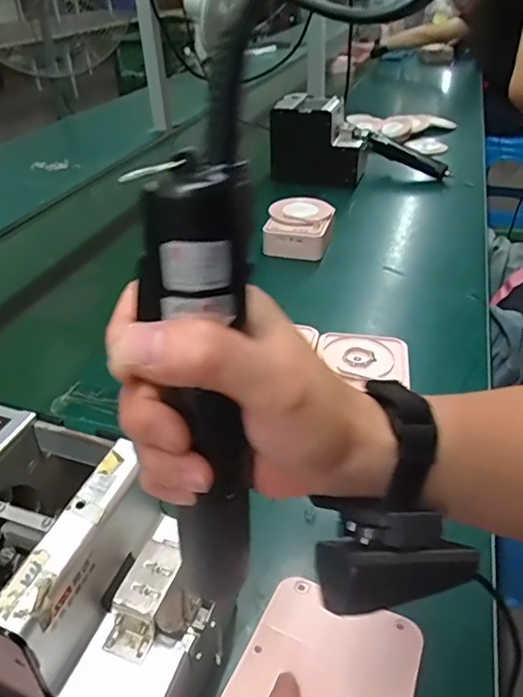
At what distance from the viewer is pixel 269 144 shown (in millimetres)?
1127

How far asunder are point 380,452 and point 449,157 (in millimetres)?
1116

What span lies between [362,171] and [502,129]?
127.6 centimetres

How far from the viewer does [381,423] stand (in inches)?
9.43

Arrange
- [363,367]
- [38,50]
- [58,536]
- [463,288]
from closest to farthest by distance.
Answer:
[58,536] < [363,367] < [463,288] < [38,50]

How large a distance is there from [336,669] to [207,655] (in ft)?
0.249

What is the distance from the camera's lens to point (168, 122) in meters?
1.491

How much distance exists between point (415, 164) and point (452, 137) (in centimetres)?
31.4

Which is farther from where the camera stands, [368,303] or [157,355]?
[368,303]

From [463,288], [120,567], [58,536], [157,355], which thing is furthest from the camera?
[463,288]

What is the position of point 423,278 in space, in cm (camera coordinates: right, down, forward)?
(23.7, -10.2, 80.5)

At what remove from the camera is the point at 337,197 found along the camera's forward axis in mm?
1020

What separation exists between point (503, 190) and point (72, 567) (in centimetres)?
282.5

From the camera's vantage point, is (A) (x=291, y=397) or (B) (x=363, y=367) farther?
(B) (x=363, y=367)

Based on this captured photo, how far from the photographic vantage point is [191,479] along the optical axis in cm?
21.4

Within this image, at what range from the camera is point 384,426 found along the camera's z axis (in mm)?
240

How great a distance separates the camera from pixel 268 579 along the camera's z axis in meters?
0.419

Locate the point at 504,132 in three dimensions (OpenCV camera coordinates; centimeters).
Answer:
(96.6, -85.9, 218.3)

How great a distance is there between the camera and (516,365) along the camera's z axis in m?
0.835

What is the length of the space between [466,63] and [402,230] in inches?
68.07

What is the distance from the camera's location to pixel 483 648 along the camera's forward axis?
0.355 meters

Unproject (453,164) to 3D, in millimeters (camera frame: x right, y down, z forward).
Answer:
(398, -381, 1139)

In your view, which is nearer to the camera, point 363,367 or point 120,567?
point 120,567
